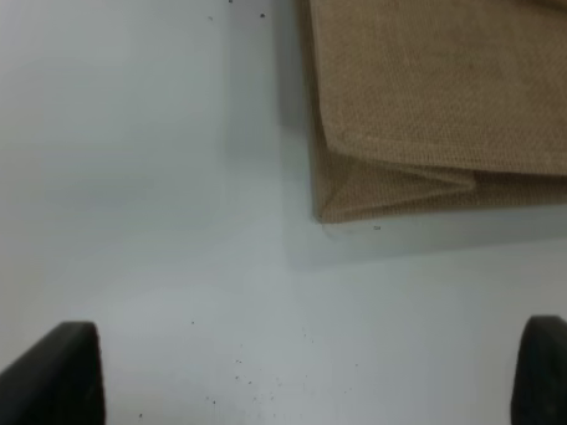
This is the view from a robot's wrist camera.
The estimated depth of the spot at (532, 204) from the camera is 40 cm.
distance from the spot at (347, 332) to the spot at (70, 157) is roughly 17 cm
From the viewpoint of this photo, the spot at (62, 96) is 42 cm away.
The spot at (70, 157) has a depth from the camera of 41 cm.
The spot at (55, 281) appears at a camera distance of 38 cm.
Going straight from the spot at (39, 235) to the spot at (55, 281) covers 3 cm.
